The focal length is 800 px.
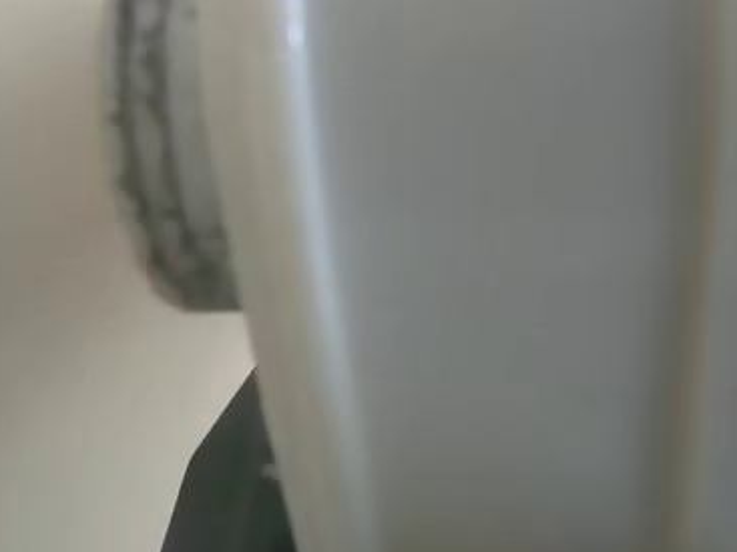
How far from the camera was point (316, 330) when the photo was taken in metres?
0.06

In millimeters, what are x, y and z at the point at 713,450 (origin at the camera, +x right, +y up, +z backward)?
(24, -12, -55)

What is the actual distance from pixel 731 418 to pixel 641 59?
0.03 meters

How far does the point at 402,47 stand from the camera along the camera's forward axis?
5.2 centimetres

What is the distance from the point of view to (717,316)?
0.05 meters

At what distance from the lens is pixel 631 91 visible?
0.171 ft

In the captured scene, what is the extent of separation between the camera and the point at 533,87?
0.172 feet

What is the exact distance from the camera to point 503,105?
0.173 feet

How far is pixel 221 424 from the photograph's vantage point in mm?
72

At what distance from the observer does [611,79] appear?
5.2cm

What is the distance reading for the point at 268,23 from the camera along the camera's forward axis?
0.173ft

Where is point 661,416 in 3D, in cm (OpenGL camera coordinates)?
(2.1, -1.0, -5.5)

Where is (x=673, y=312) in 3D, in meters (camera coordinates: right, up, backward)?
(0.021, -0.003, -0.054)
